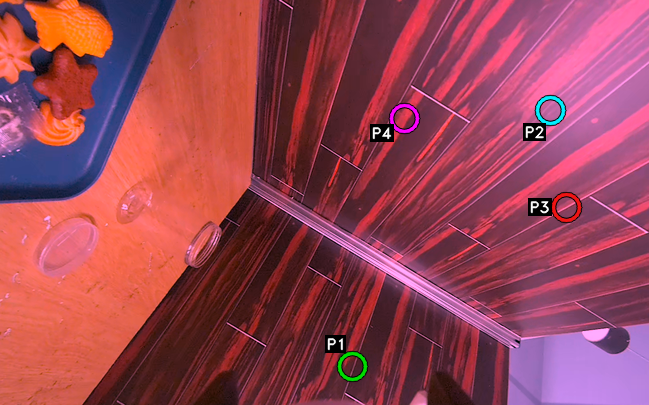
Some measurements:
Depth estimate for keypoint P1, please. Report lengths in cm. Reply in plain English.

By my estimate, keypoint P1 is 75.4 cm from the camera.

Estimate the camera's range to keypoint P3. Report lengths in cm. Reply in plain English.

Keypoint P3 is at a depth of 51.2 cm.

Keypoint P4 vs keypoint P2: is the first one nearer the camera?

No.

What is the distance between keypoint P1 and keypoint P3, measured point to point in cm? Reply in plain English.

Between keypoint P1 and keypoint P3, the distance is 57.1 cm.

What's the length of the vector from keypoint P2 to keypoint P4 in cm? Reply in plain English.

A string stretched from keypoint P2 to keypoint P4 would measure 21.0 cm.

